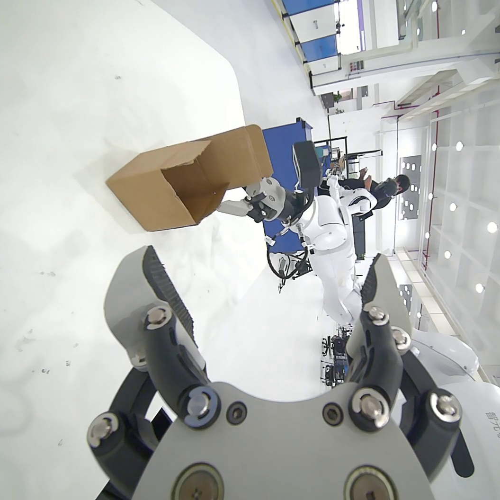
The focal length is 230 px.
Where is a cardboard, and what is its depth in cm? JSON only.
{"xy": [147, 181], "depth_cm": 25.7}
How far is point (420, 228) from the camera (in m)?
7.246
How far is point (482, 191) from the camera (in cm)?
532.0
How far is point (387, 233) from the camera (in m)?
7.205
